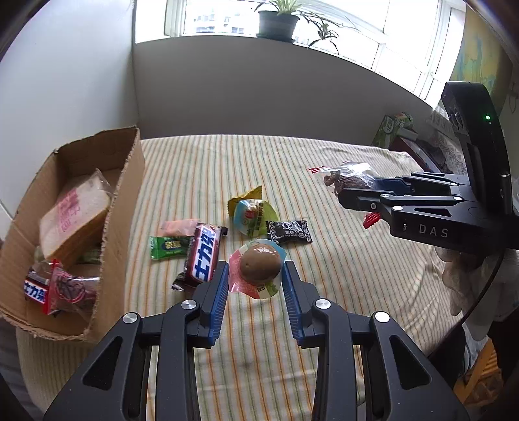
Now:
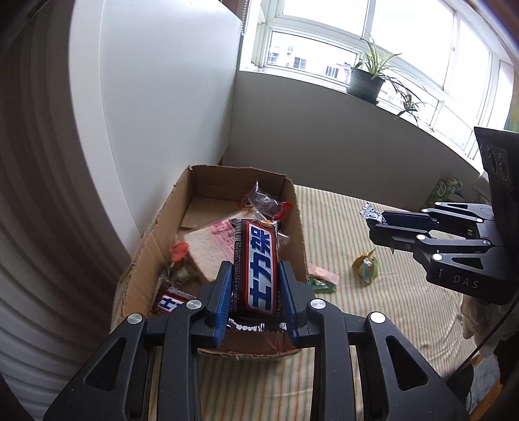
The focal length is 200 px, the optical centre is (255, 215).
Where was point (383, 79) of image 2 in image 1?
[296, 16]
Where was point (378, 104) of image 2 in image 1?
[294, 42]
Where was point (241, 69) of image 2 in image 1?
[137, 41]
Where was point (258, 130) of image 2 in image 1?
[164, 97]
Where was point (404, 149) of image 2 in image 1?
[335, 86]
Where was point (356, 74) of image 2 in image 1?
[263, 16]
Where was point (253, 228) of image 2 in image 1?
moved
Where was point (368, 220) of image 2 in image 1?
moved
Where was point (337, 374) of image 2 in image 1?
on the gripper
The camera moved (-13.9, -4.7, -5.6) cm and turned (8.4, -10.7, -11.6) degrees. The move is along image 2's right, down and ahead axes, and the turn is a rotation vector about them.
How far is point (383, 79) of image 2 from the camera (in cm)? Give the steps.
Same point in image 1: (296, 16)
Lens distortion: too large to triangulate
Depth by eye ≈ 51.0 cm
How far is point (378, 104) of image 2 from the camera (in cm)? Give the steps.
Same point in image 1: (294, 42)
Lens distortion: too large to triangulate
Depth by eye ≈ 59.3 cm
